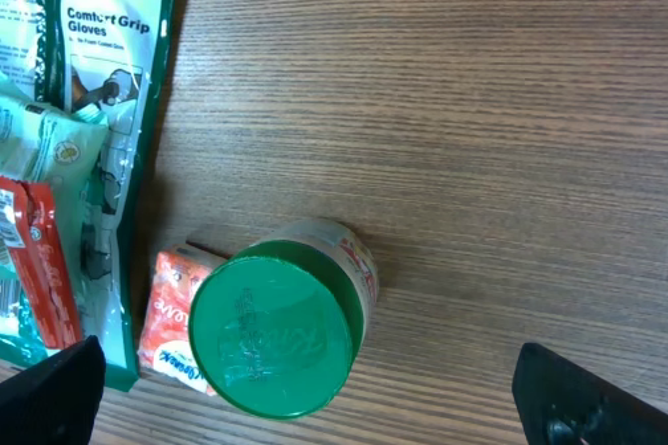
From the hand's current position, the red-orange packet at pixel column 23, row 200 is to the left.
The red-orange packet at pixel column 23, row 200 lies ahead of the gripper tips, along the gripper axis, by 111 mm.
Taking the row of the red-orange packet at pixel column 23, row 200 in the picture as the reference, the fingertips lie below it.
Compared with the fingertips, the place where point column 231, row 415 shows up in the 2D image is lower.
